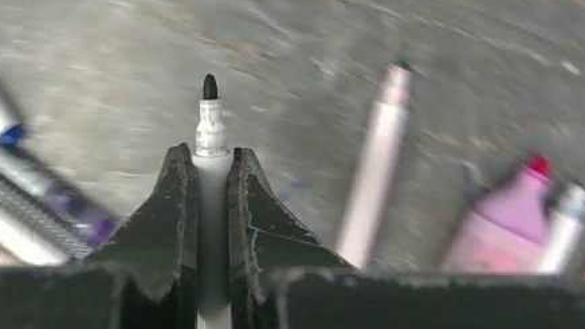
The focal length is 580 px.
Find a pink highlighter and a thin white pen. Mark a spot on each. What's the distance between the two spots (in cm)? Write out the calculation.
Pink highlighter: pixel (501, 237), depth ≈ 17.9 cm
Thin white pen: pixel (387, 129), depth ≈ 18.8 cm
Gap in the image plane ≈ 4.6 cm
Depth gap = 18.8 - 17.9 = 0.9 cm
Total distance = sqrt(gap in the image plane^2 + depth gap^2) = sqrt(4.6^2 + 0.9^2) = 4.7 cm
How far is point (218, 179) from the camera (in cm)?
11.7
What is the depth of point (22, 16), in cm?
21.0
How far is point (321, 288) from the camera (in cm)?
3.4
